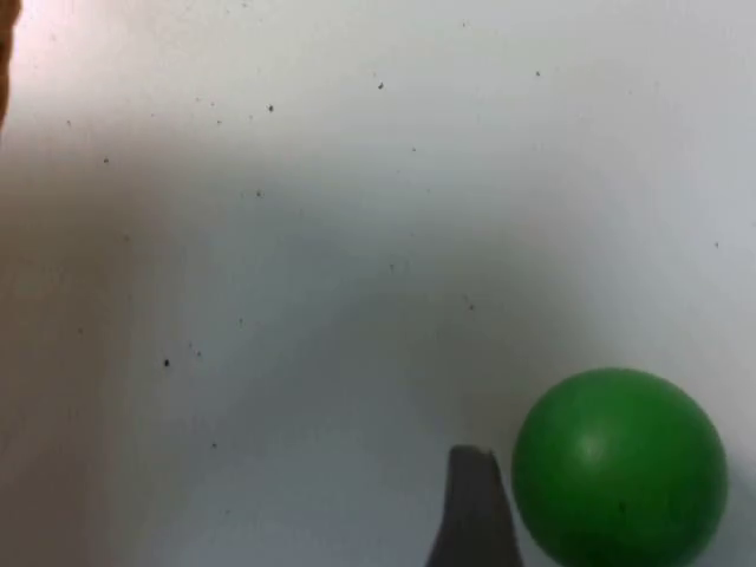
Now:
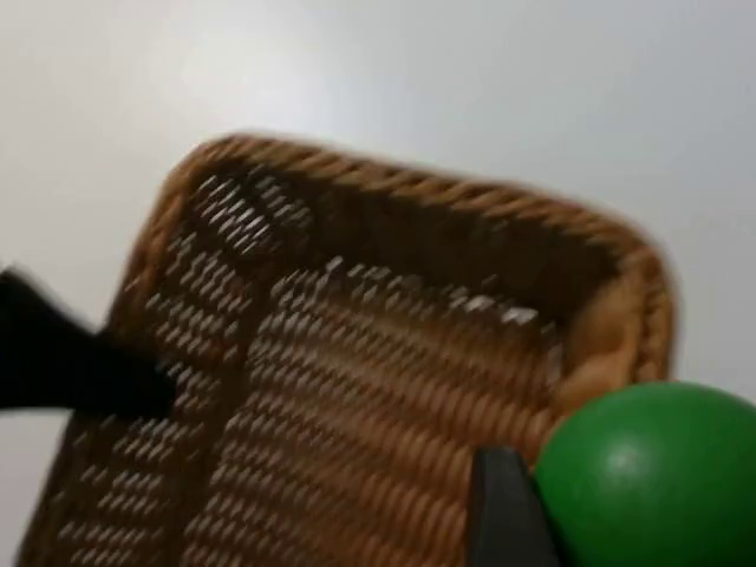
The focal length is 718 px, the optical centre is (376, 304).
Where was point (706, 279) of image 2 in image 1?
out of view
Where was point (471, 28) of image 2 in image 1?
out of view
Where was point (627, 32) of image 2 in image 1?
out of view
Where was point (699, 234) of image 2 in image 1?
out of view
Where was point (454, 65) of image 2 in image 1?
out of view
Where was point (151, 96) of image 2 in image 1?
out of view
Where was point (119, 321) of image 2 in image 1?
out of view
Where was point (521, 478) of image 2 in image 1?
on the gripper
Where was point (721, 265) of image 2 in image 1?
out of view
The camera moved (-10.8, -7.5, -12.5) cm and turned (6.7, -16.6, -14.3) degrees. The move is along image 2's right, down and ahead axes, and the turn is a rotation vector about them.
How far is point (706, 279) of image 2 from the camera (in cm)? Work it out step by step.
Match in image 1: out of view, so can't triangulate
Estimated depth ≈ 34.6 cm
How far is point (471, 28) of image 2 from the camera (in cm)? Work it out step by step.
Match in image 1: out of view, so can't triangulate
Estimated depth ≈ 43.2 cm
